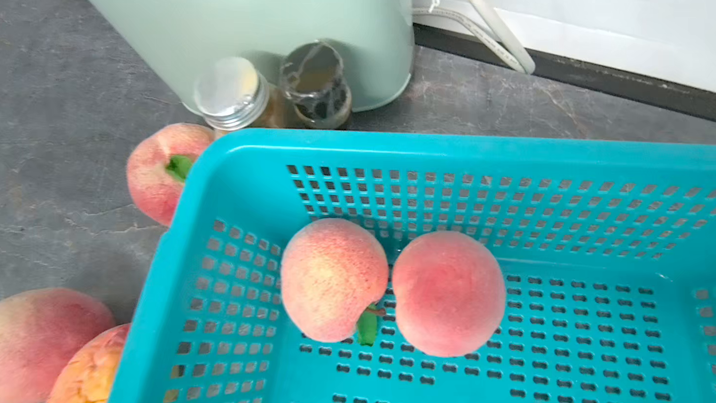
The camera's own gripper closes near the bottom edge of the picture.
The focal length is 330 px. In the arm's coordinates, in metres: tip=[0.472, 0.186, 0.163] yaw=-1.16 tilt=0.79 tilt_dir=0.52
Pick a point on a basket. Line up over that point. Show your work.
Basket: at (429, 146)
Going straight down, the gripper lands at: (405, 346)
Error right in the picture: about 0.019 m
Error up in the picture: about 0.101 m
Picture right, in the arm's axes = (cos(yaw), sin(yaw)) = (cos(-1.16), sin(-1.16)) = (0.399, -0.917)
Picture up, in the arm's axes = (-sin(yaw), cos(yaw)) = (0.917, 0.399)
Move = error right * picture right + error up * picture up = 0.019 * (0.399, -0.917) + 0.101 * (0.917, 0.399) = (0.100, 0.023) m
New position = tip + move = (0.472, 0.186) + (0.100, 0.023) = (0.572, 0.209) m
Length of the move = sqrt(0.100^2 + 0.023^2) = 0.103 m
Already lined up (within 0.02 m)? 0.103 >= 0.02, so no
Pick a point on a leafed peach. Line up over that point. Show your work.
Leafed peach: at (333, 279)
Going straight down, the gripper lands at: (405, 346)
Error right in the picture: about -0.039 m
Error up in the picture: about 0.039 m
Picture right, in the arm's axes = (cos(yaw), sin(yaw)) = (cos(-1.16), sin(-1.16)) = (0.399, -0.917)
Picture up, in the arm's axes = (-sin(yaw), cos(yaw)) = (0.917, 0.399)
Move = error right * picture right + error up * picture up = -0.039 * (0.399, -0.917) + 0.039 * (0.917, 0.399) = (0.020, 0.051) m
New position = tip + move = (0.472, 0.186) + (0.020, 0.051) = (0.492, 0.237) m
Length of the move = sqrt(0.020^2 + 0.051^2) = 0.055 m
Already lined up (within 0.02 m)? 0.055 >= 0.02, so no
